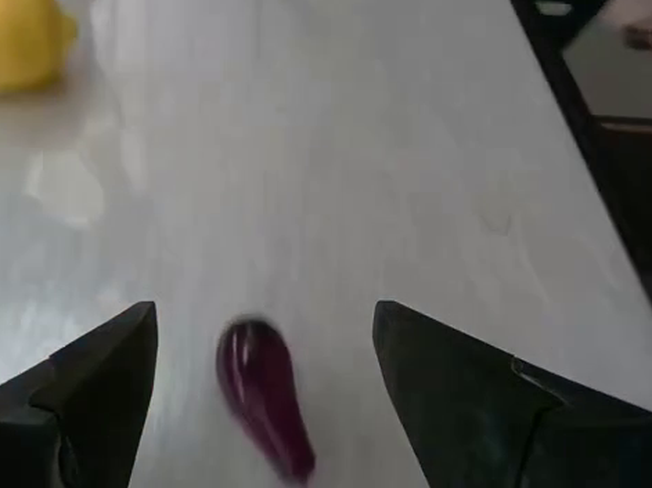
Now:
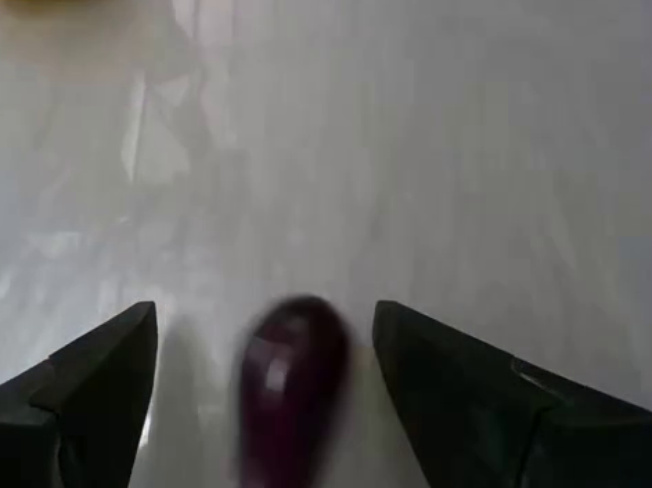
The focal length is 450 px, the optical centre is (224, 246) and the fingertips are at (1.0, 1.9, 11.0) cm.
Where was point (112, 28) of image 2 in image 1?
[61, 111]
